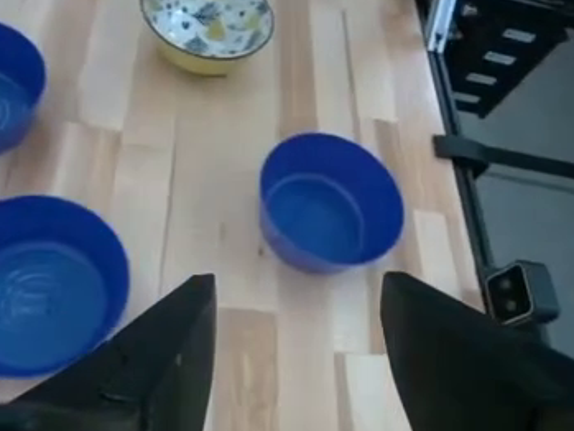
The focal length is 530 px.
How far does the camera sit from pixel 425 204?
51.4 centimetres

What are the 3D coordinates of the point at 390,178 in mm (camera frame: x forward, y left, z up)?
(450, -86, 31)

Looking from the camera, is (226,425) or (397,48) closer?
(226,425)

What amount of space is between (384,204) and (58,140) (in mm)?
275

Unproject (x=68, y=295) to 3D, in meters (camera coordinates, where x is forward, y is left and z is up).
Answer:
(0.362, 0.152, -0.055)

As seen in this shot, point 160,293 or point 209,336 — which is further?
point 160,293

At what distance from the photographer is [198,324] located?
8.2 cm

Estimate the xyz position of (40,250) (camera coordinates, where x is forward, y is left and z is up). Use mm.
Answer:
(367, 175, -25)

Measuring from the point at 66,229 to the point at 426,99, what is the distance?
0.407 metres

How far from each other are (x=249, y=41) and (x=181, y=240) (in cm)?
21.0

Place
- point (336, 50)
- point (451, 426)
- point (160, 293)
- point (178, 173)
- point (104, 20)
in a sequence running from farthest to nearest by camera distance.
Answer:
point (336, 50) > point (104, 20) > point (178, 173) > point (160, 293) > point (451, 426)

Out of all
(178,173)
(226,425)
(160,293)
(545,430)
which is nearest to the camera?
(545,430)

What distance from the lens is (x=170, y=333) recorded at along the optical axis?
76 mm

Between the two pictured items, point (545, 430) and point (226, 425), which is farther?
point (226, 425)

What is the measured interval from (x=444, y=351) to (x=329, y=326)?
34.4cm

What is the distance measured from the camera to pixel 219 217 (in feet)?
1.431

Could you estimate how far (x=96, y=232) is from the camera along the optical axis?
1.173 ft

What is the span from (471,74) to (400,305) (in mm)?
804

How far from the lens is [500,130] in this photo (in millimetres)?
2068

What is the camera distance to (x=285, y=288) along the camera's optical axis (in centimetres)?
42.3

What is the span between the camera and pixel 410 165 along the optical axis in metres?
0.535

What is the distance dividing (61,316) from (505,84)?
2.423ft

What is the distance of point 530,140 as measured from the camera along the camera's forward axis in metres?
2.092
